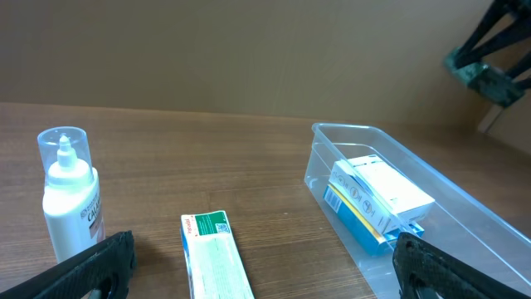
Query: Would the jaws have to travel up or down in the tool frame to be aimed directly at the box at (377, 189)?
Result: down
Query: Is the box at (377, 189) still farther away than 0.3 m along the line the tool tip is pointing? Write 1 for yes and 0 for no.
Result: 0
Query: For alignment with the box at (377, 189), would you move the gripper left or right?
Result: right
